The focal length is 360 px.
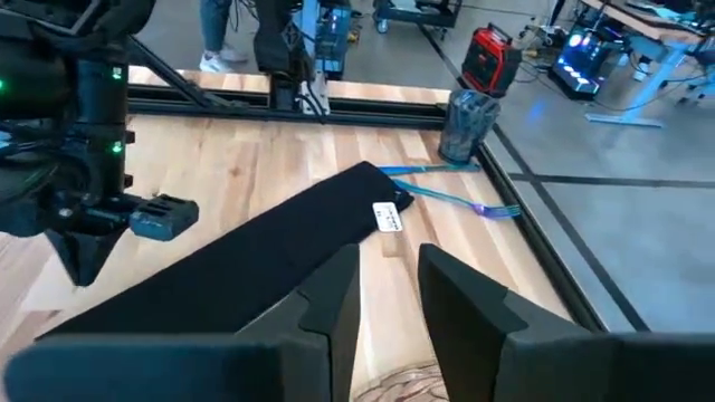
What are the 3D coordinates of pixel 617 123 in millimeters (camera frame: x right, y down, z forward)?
(2168, -616, 2973)

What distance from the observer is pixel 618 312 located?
154.6cm

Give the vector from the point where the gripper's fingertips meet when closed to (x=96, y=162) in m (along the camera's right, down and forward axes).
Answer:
(-0.212, -0.046, 0.169)

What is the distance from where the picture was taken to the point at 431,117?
0.751m

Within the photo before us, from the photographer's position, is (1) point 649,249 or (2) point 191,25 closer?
(1) point 649,249

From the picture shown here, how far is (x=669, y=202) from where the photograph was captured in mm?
2220

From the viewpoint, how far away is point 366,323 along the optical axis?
1.345 feet

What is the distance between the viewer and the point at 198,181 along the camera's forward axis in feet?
1.770

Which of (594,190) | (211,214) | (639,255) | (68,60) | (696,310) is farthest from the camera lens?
(594,190)

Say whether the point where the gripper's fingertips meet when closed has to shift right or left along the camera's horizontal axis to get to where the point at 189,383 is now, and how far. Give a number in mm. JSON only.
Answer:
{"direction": "left", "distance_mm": 26}

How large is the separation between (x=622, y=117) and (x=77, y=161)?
3.746 meters

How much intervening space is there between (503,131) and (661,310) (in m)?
1.434

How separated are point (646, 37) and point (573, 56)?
1.928 ft

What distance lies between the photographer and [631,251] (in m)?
1.846

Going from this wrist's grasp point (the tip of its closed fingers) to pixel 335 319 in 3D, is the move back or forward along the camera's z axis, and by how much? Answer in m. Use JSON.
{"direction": "back", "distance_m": 0.048}

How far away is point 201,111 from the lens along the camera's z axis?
2.154ft

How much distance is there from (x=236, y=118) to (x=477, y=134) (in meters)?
0.441

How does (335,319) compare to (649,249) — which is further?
(649,249)

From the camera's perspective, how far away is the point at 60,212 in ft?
0.846

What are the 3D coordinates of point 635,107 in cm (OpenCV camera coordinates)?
(237.5, -76.5, 304.6)

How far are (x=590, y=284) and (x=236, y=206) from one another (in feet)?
5.642

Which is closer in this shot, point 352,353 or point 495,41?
point 352,353

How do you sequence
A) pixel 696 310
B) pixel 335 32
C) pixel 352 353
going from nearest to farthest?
1. pixel 352 353
2. pixel 696 310
3. pixel 335 32

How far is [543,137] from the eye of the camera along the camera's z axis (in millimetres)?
2605

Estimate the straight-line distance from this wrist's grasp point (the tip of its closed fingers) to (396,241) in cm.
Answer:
40.3

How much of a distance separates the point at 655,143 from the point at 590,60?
879 mm

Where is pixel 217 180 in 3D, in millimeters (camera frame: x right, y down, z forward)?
(-211, -26, 547)
